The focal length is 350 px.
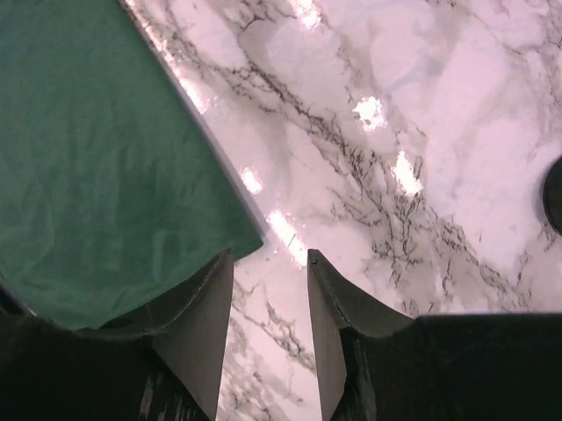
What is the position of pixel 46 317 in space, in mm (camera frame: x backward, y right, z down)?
(-318, -221, 99)

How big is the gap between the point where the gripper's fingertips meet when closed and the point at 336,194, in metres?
0.11

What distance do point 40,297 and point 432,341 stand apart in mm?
370

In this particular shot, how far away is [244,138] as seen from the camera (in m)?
0.24

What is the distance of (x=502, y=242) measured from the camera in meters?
0.24

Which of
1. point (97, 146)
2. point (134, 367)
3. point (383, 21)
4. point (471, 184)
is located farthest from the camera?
point (97, 146)

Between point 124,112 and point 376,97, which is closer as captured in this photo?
point 376,97

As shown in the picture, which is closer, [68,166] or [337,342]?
[337,342]

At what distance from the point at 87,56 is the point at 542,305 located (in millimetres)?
368

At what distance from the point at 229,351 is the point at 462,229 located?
0.21 metres

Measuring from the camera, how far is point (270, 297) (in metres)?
0.28

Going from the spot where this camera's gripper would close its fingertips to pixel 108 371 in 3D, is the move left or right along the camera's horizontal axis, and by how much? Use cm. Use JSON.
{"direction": "left", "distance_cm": 2.0}

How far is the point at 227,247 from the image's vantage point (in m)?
0.27

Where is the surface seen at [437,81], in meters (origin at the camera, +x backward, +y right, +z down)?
(-0.210, 0.095, -0.081)

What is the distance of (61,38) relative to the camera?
232mm

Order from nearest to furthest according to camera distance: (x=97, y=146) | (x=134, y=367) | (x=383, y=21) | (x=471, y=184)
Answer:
(x=134, y=367) → (x=383, y=21) → (x=471, y=184) → (x=97, y=146)

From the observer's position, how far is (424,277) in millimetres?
254

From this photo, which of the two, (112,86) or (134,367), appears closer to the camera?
(134,367)

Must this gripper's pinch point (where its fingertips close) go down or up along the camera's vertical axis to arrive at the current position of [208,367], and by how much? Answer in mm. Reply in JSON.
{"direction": "down", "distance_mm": 25}

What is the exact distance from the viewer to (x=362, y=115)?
0.22 m

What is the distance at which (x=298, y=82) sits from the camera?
0.22 meters

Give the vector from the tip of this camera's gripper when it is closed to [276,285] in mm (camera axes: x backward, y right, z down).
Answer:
(-126, 0, 39)

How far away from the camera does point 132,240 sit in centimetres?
27.8

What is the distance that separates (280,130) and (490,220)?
0.16 meters

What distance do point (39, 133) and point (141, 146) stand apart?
0.08 metres

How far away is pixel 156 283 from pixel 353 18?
245 mm

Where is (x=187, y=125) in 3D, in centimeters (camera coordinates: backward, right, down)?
(-24.0, -6.7, -6.0)
